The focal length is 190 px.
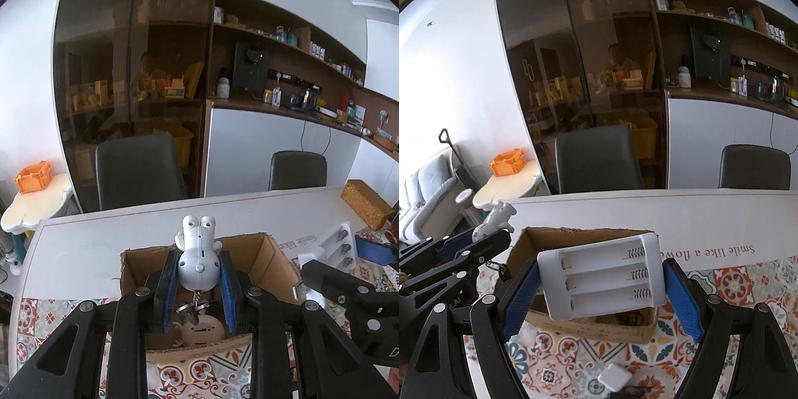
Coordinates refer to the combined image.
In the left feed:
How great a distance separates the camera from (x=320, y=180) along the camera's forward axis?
76.8 cm

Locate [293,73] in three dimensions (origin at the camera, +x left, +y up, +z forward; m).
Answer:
(-0.784, 1.065, 1.179)

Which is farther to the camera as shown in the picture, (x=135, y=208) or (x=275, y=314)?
(x=135, y=208)

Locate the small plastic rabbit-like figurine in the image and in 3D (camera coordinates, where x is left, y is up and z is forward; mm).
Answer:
(198,258), at (0, -32, 100)

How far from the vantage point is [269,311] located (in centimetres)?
6.2

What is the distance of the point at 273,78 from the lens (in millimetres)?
1187

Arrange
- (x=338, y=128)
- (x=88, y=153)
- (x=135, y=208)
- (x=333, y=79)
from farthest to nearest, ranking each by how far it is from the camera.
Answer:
1. (x=333, y=79)
2. (x=338, y=128)
3. (x=88, y=153)
4. (x=135, y=208)

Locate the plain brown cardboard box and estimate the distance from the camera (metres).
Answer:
(265, 258), 0.301 metres

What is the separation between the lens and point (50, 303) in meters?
0.273

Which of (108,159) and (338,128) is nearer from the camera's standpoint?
(108,159)

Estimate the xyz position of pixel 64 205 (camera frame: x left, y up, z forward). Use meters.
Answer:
(0.828, -0.028, 0.941)

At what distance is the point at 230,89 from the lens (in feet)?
3.750

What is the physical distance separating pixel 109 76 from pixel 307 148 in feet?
4.364

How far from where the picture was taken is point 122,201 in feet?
2.644

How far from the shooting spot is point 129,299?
69 millimetres

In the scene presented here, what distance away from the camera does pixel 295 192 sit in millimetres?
698

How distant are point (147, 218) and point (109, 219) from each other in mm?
116

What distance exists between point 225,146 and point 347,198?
2.273 feet

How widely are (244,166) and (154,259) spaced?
0.958m
